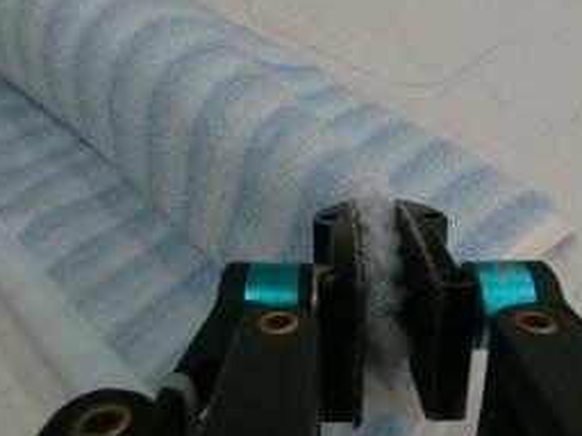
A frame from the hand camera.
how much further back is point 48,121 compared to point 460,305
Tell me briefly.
By about 15.7 centimeters.
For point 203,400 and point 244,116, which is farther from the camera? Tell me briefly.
It's point 244,116.
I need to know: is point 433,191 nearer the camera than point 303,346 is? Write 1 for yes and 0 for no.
0
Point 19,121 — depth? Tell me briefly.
About 23.3 centimeters from the camera.
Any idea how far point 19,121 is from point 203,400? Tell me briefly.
Straight line: 21.0 centimeters.
